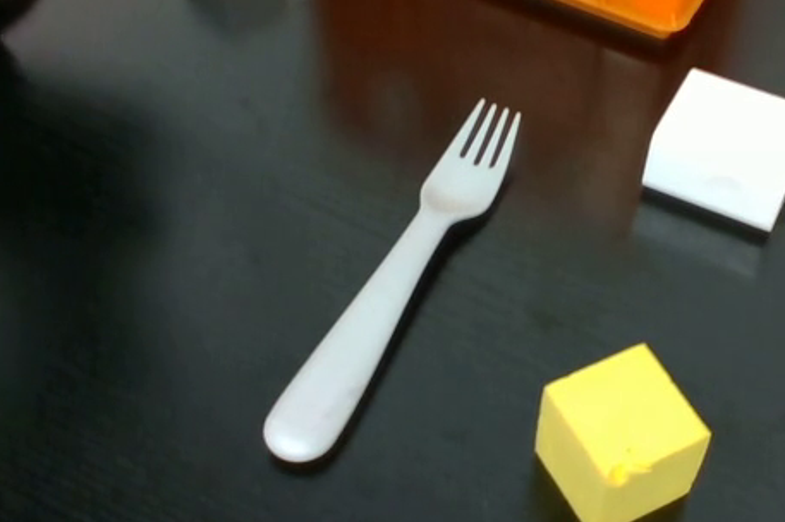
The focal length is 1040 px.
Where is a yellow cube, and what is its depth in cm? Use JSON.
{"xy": [622, 442], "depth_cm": 28.6}
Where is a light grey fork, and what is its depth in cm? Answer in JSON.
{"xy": [306, 423], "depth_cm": 31.5}
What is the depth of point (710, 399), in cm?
33.9
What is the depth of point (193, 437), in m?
0.319
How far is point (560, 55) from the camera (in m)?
0.441
